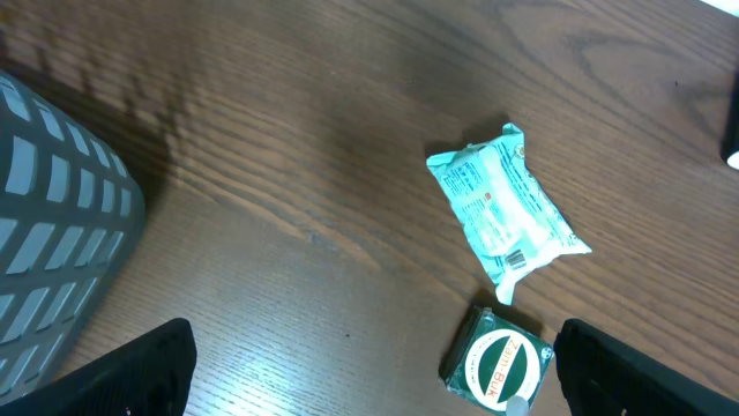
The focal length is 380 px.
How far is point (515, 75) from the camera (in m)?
0.33
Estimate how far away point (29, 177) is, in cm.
14.9
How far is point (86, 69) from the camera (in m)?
0.29
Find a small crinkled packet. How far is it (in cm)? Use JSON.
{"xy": [520, 235], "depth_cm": 27.2}
